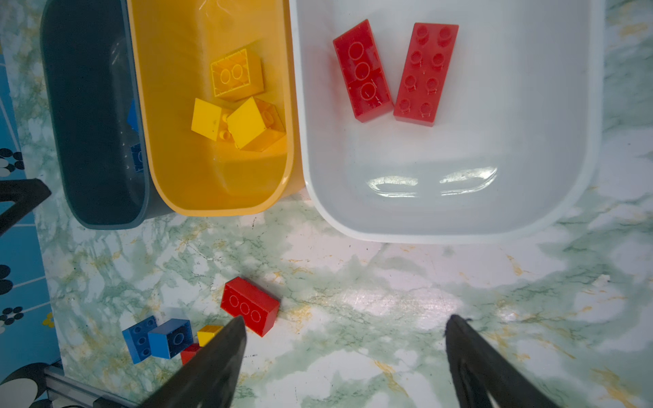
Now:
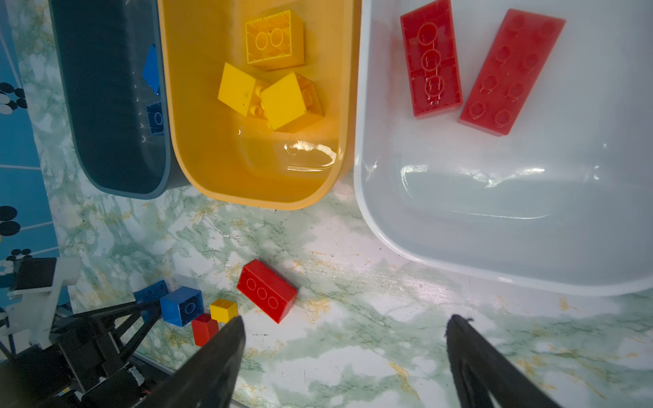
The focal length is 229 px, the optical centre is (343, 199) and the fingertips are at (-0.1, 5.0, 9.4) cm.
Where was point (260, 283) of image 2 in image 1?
[242, 298]
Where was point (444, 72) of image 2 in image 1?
[376, 79]
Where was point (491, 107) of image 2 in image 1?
[415, 101]
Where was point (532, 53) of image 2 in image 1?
[438, 53]
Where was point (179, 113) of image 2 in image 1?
[155, 143]
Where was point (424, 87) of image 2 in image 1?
[360, 94]
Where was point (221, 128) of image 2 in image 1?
[196, 155]
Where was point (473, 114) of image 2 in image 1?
[401, 109]
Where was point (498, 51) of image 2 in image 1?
[411, 55]
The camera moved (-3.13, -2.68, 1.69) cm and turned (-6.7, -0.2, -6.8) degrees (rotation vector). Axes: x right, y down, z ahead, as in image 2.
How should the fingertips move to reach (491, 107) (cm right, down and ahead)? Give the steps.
Same point in image 1: (415, 101)
Lens distortion: small
Without the rotation = (415, 101) rotated by (6.7, 0.2, 6.8) degrees = (433, 78)
Shift in x = 433 - 491 = -58 px
Pixels from centre = 433 - 343 = 90 px
Depth = (focal length * move right - pixels from centre * move ahead) / shift = (229 * (-3.13) - 90 * 1.69) / (-58) = (-716.77 - 152.1) / (-58) = -868.87 / (-58) = 15.0 cm
Right of the camera ~ 9.7 cm
Down from the camera ~ -5.7 cm
Offset = (right, down, depth) - fingertips = (9.7, -5.7, 15.0) - (-0.1, 5.0, 9.4) = (9.8, -10.7, 5.6) cm
Between the fingers? no
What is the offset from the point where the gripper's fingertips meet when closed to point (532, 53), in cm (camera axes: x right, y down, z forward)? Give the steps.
Same point in image 1: (438, 53)
Lens distortion: small
Without the rotation = (438, 53) rotated by (6.7, 0.2, 6.8) degrees = (467, 26)
Shift in x = 467 - 532 = -65 px
Pixels from centre = 467 - 343 = 124 px
Depth = (focal length * move right - pixels from centre * move ahead) / shift = (229 * (-3.13) - 124 * 1.69) / (-65) = (-716.77 - 209.56) / (-65) = -926.33 / (-65) = 14.3 cm
Right of the camera ~ 11.8 cm
Down from the camera ~ -8.6 cm
Offset = (right, down, depth) - fingertips = (11.8, -8.6, 14.3) - (-0.1, 5.0, 9.4) = (11.9, -13.6, 4.9) cm
Between the fingers? no
